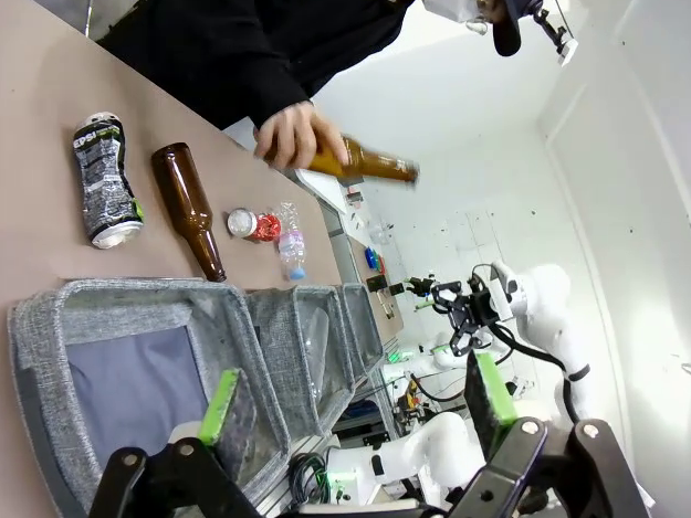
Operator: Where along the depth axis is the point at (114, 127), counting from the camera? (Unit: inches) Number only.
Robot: 13.6
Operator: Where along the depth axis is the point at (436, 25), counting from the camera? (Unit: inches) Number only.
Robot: 74.9
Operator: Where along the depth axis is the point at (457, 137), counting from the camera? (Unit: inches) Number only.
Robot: 134.7
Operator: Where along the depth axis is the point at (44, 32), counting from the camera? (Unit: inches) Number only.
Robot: 12.0
